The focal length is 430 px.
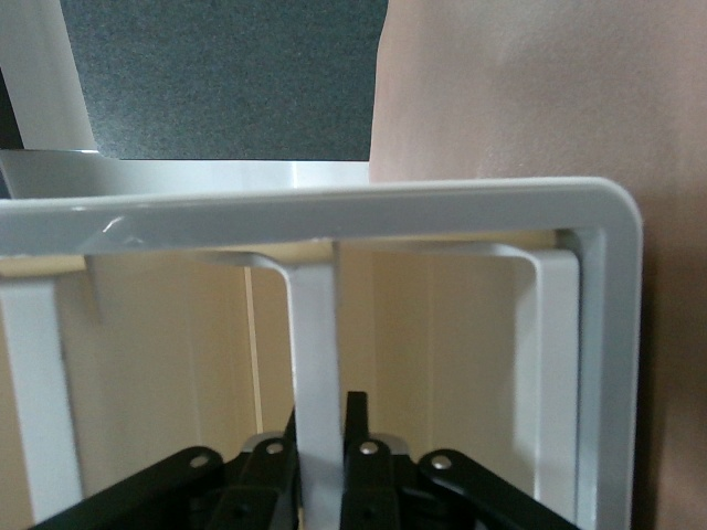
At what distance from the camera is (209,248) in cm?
9.8

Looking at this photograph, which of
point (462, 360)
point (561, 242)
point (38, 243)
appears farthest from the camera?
point (462, 360)

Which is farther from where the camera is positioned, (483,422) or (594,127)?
(483,422)

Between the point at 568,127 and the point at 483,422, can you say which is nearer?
the point at 568,127

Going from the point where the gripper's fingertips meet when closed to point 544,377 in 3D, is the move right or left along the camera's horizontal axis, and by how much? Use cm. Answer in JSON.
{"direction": "right", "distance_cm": 6.3}

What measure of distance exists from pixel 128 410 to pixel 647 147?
17.3 cm

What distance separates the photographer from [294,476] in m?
0.116

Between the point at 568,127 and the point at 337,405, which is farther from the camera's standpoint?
the point at 568,127

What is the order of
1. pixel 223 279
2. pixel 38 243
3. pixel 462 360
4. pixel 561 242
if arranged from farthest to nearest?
pixel 462 360
pixel 223 279
pixel 561 242
pixel 38 243

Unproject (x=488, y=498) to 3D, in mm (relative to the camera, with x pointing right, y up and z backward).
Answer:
(30, -53, -98)

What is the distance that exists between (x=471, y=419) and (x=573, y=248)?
7.63 inches

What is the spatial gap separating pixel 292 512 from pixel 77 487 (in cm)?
5.4

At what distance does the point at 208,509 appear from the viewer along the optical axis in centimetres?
10.6

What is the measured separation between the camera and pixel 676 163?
110 millimetres

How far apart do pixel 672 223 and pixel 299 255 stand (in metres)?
0.098

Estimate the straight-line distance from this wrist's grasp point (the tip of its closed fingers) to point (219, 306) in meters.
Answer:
0.103

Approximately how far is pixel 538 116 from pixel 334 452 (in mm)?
148

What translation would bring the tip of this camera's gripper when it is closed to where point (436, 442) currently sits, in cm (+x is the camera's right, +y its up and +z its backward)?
(7.5, -7.8, -18.3)

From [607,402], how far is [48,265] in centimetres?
14.7

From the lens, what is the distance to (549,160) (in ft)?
0.544

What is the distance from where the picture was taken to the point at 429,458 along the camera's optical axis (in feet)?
0.375

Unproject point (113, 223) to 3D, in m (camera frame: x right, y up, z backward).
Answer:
(-0.053, 0.010, -0.093)

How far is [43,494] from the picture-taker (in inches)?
4.16

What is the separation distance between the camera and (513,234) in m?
0.113

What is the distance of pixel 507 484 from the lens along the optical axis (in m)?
0.102

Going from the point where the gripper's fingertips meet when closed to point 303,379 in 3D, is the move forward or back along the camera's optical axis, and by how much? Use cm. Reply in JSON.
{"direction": "back", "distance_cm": 5.5}

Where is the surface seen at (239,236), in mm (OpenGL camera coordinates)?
(-27, 7, -97)
